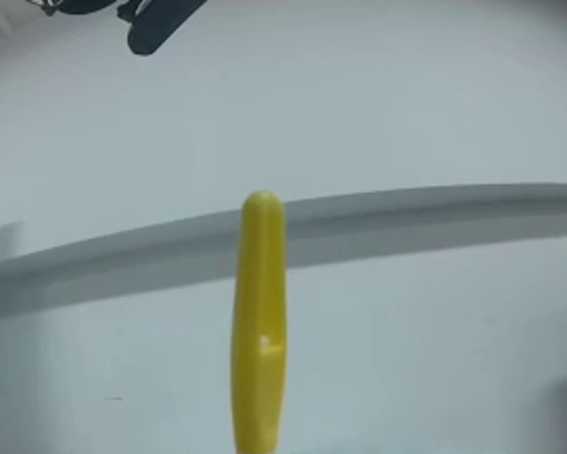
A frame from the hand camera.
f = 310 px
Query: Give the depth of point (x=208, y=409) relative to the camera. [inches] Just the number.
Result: 33
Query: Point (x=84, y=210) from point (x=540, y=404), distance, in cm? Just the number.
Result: 179
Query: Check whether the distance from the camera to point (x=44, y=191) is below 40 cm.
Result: No.
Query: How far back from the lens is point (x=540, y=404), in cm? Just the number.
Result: 87
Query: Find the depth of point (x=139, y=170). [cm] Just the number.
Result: 103
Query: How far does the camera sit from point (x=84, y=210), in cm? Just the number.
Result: 97
